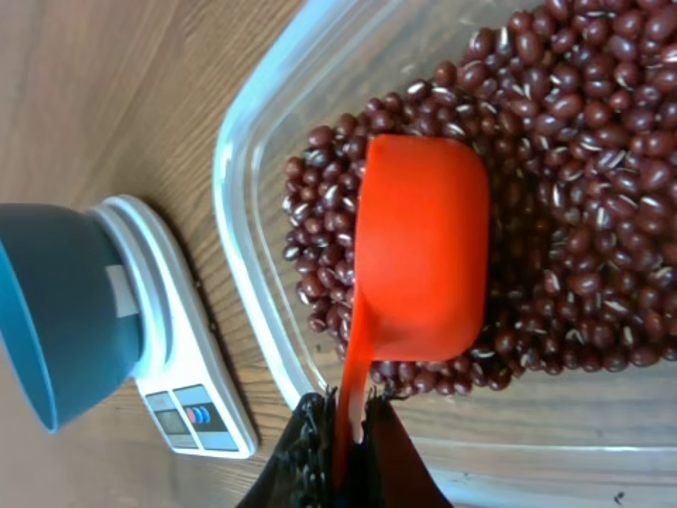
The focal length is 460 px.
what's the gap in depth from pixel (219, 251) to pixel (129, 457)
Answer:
approx. 30.4 cm
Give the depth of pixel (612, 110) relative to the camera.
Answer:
approx. 10.4 cm
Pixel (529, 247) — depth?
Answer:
approx. 12.0 cm
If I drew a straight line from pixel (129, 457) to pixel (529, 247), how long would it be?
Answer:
approx. 64.6 cm
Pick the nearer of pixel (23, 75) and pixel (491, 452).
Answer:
pixel (491, 452)
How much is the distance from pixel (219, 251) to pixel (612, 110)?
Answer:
approx. 24.9 cm
